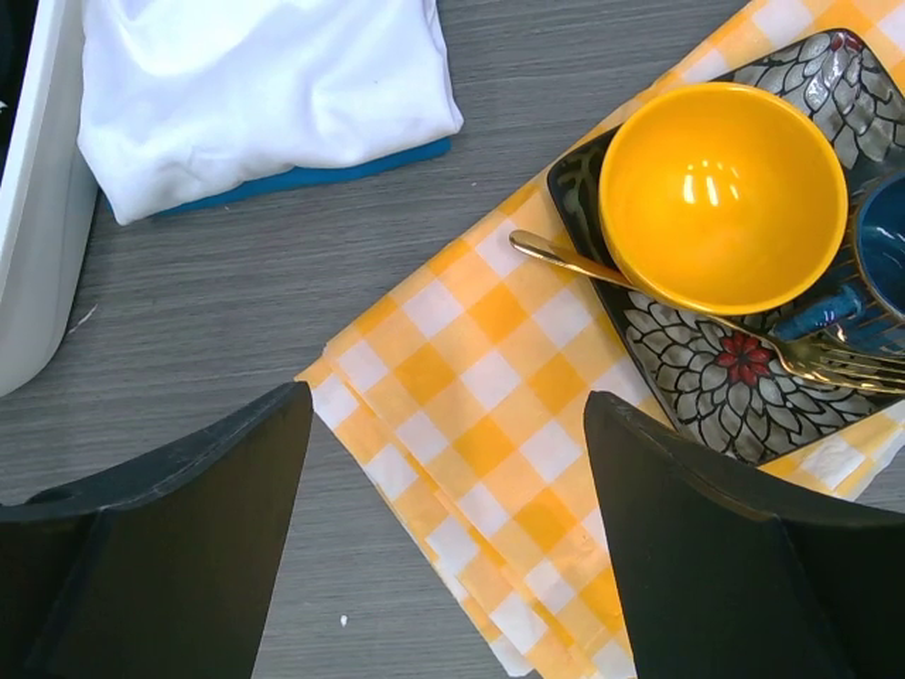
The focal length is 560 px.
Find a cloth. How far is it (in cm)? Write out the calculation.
Pixel: (212, 95)
Edges: (82, 111), (458, 111)
Apparent size = 458 - 82 = 376 px
Real size ~ 20.0 cm
Distance from the camera = focal length * real size / apparent size = 560 * 20.0 / 376 = 29.8 cm
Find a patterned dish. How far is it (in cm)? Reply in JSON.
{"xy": [721, 385], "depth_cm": 29.0}
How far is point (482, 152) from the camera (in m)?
0.335
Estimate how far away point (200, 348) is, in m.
0.330
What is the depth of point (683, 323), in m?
0.298
